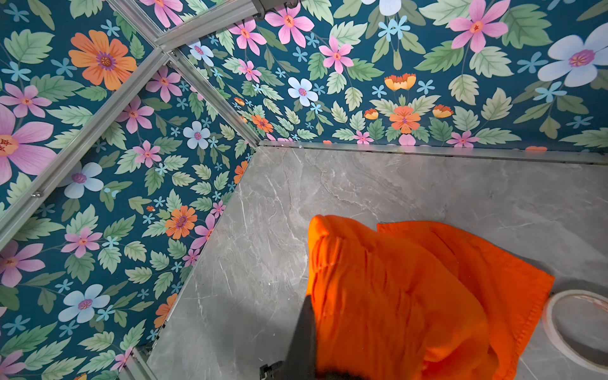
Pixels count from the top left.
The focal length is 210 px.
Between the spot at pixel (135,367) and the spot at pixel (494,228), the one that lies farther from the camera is the spot at pixel (135,367).
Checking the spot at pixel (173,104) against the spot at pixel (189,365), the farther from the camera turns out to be the spot at pixel (173,104).
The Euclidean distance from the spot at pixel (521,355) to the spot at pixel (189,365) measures 68.8 cm.
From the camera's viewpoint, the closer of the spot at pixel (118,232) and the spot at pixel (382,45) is the spot at pixel (382,45).
